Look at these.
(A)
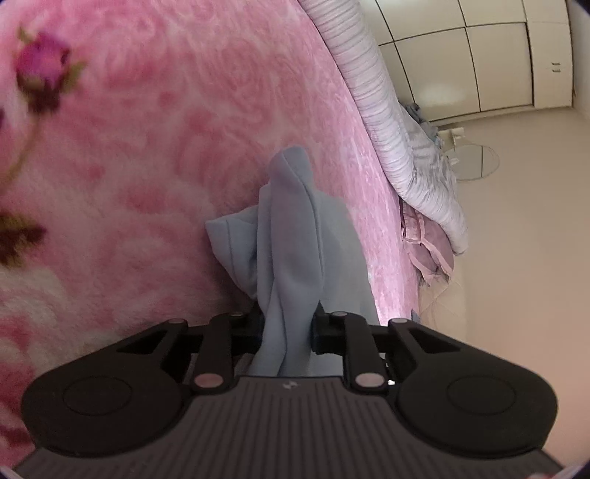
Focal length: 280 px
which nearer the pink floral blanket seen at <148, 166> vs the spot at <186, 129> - the pink floral blanket seen at <148, 166>
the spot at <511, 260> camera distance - 131 cm
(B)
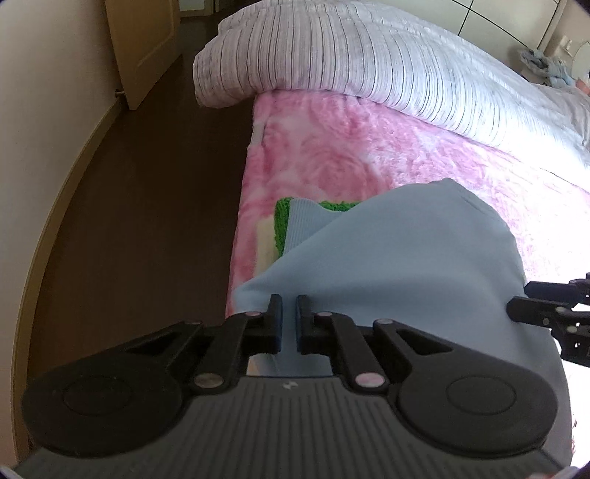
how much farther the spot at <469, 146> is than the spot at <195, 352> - 38 cm
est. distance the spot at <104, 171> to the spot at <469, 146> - 133 cm
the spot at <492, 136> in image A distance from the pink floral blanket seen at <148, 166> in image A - 261 cm
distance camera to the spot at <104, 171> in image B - 101 cm
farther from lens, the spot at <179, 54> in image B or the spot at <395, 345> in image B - the spot at <179, 54> in image B
